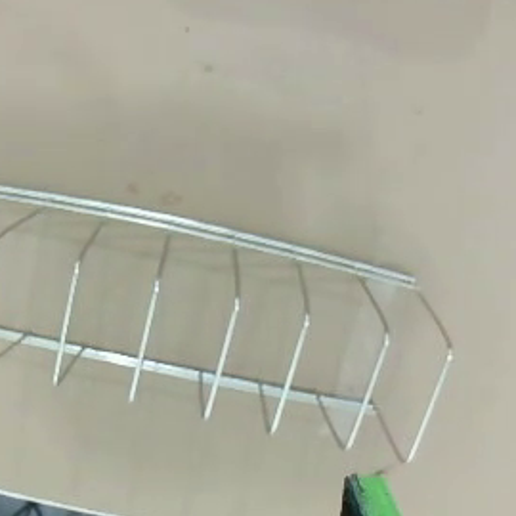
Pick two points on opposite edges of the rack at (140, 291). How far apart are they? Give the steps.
Real size ≈ 11.7 cm
Edges: (130, 401), (171, 215)
Size in the image = sqrt((171 - 130)^2 + (401 - 215)^2) = 190 px
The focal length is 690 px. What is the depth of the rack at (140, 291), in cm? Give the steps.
Depth = focal length * real size / size in the image = 690 * 11.7 / 190 = 42.5 cm
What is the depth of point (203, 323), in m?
0.421
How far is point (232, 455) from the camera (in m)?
0.445
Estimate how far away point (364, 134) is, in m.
0.375
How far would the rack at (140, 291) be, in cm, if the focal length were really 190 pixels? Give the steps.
Depth = focal length * real size / size in the image = 190 * 11.7 / 190 = 11.7 cm
